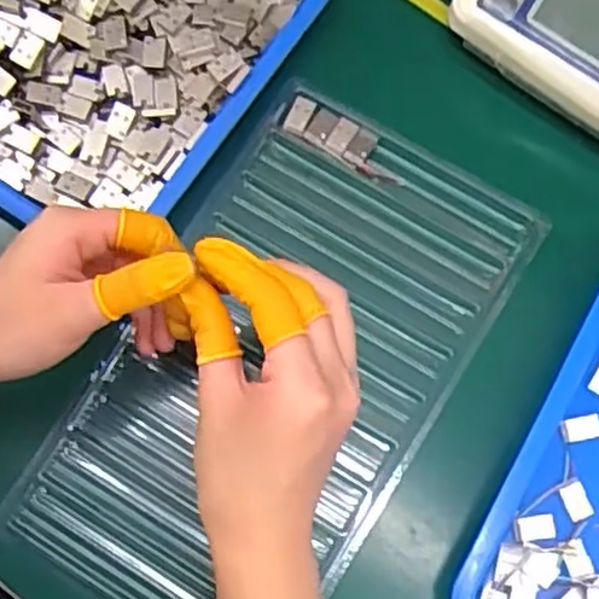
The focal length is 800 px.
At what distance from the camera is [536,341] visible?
45.5 centimetres

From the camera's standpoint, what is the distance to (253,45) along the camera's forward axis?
0.454 metres

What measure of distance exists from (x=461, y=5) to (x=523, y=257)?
13.9 centimetres

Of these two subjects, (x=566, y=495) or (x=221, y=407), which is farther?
(x=566, y=495)

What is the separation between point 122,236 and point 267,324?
0.086 metres

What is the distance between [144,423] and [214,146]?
6.13 inches

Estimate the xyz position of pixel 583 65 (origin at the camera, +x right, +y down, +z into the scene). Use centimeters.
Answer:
(14.7, -12.0, 43.7)

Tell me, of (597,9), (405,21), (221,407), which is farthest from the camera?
(405,21)

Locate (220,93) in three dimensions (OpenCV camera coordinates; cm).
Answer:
(-4.3, -11.0, 44.6)

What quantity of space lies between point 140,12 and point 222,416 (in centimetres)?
25.0

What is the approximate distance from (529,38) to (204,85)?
17.4cm

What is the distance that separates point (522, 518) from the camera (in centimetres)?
39.8

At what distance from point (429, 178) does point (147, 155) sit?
0.156 m

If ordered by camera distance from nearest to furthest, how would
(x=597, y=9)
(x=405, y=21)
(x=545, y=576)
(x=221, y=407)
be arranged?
(x=221, y=407)
(x=545, y=576)
(x=597, y=9)
(x=405, y=21)

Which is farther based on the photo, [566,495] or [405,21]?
[405,21]

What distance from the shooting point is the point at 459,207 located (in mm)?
451

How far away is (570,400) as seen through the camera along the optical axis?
413 millimetres

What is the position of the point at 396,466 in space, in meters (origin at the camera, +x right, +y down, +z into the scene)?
(0.051, 0.087, 0.413)

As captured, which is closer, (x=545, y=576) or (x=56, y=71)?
(x=545, y=576)

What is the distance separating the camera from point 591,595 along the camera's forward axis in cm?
38.8

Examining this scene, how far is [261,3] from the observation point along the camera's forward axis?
0.456 m

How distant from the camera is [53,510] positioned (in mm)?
403

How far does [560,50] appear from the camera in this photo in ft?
1.450
